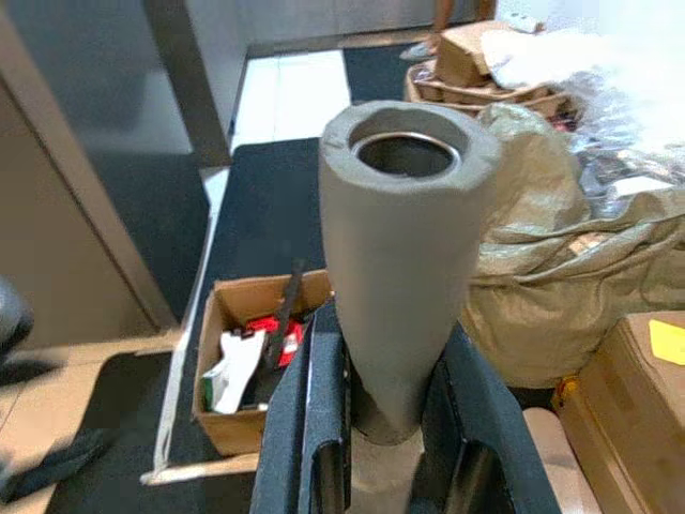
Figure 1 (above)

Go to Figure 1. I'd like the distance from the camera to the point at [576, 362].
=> 0.778 m
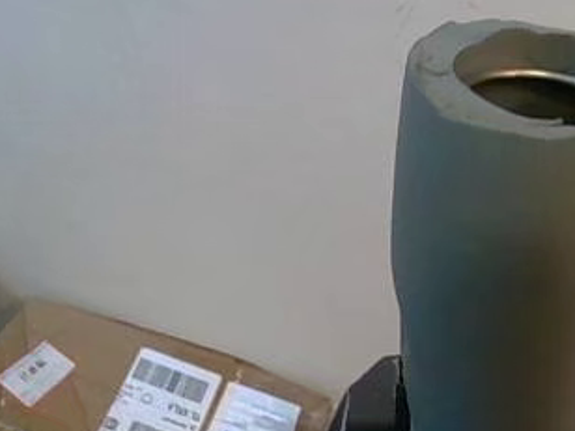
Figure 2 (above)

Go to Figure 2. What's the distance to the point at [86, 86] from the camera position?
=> 0.700 m
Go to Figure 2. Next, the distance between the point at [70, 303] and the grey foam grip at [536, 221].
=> 0.866 m
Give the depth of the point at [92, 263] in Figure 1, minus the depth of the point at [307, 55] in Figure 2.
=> 0.295 m
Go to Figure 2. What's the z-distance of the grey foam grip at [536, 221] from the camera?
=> 0.054 m
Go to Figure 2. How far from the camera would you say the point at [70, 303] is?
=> 0.876 m
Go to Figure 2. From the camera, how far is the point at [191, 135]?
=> 0.682 m
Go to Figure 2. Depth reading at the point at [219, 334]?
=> 0.807 m
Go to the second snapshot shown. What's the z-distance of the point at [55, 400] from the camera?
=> 0.798 m
